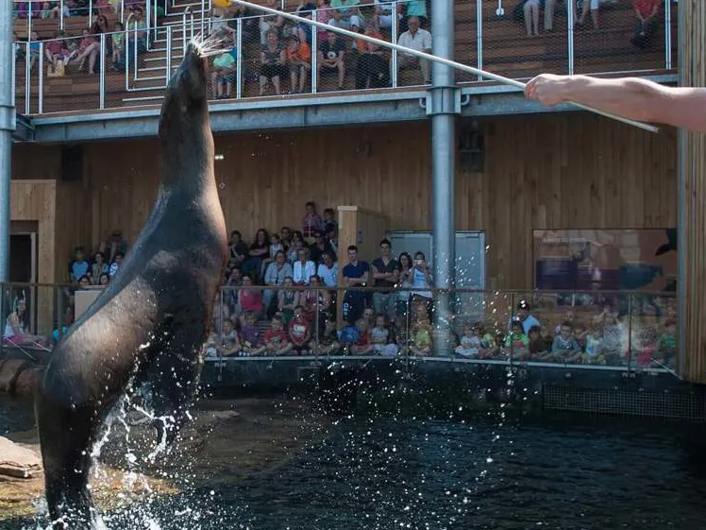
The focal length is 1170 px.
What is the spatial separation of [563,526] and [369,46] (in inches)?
346

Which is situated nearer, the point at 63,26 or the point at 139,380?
the point at 139,380

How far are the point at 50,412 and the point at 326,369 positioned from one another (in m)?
9.84

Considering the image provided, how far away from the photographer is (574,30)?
15.3 metres

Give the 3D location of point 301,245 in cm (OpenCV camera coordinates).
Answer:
(-72, -27, 1608)

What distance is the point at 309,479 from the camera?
9.90 metres

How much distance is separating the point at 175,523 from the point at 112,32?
443 inches

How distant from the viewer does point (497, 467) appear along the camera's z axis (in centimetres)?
1056

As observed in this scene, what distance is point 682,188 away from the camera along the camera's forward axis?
1259 cm

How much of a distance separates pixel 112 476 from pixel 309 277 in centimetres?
593

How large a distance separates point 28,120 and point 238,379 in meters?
6.53

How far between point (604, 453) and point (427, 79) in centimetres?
626

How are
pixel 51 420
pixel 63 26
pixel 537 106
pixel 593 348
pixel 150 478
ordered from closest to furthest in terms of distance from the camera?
1. pixel 51 420
2. pixel 150 478
3. pixel 593 348
4. pixel 537 106
5. pixel 63 26

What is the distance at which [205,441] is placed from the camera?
440 inches

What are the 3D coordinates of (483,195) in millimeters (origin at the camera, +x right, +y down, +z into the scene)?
(1999, -1099, 19017)

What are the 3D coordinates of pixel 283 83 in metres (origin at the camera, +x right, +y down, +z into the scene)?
(-0.95, -2.45, 15.89)

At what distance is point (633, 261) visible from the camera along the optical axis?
18419 mm

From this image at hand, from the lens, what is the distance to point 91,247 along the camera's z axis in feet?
68.0

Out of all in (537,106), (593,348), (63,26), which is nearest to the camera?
(593,348)

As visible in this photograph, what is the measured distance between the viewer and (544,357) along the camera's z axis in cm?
1334

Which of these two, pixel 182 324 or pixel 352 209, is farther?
pixel 352 209

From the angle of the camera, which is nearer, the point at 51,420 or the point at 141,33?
the point at 51,420

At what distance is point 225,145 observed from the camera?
19.9 meters
